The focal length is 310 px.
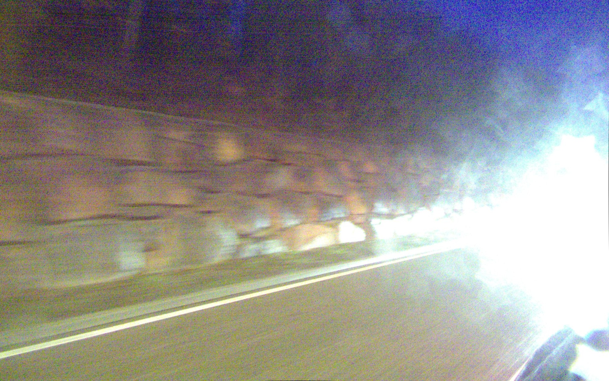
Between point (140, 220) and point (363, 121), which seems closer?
point (140, 220)

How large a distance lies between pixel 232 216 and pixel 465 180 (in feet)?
32.6

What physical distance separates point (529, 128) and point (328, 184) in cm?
2530

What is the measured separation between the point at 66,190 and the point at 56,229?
1.64 feet

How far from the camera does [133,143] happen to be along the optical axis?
4.89m

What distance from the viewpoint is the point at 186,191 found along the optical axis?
209 inches

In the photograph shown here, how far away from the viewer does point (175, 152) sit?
5293 mm

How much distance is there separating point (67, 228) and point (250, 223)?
2.79 metres

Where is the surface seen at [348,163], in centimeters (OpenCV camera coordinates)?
(122, -56, 806)

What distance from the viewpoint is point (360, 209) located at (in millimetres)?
8097

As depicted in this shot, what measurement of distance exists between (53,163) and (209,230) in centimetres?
235

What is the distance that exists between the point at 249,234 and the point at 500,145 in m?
24.8

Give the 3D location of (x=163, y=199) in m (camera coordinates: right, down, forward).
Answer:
(-2.22, 0.20, 5.09)

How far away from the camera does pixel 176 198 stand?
521 cm

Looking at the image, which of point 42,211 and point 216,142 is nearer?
point 42,211

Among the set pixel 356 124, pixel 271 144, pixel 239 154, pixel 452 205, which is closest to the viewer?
pixel 239 154

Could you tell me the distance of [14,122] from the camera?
400 cm

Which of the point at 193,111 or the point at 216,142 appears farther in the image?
the point at 193,111

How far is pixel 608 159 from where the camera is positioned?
143 feet

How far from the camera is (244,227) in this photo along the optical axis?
592 centimetres

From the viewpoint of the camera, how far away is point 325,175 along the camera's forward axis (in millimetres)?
7404

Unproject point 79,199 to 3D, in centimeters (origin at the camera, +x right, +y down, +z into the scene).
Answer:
(-305, 17, 434)

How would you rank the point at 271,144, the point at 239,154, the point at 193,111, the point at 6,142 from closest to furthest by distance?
the point at 6,142 → the point at 239,154 → the point at 271,144 → the point at 193,111
